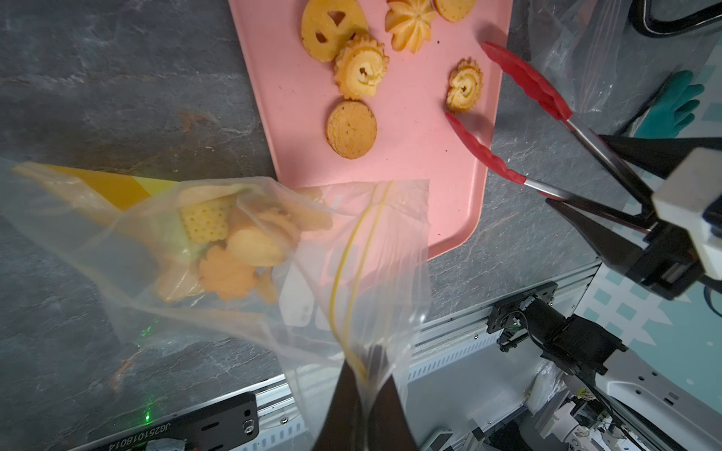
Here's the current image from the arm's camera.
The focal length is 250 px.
Planning a pinch grasp on the cracker at pixel (x=352, y=119): how wide is it? The cracker at pixel (x=352, y=119): about 4.2 cm.
Of the two, the pink tray and the cracker at pixel (x=352, y=119), which is closest to the camera? The closer one is the cracker.
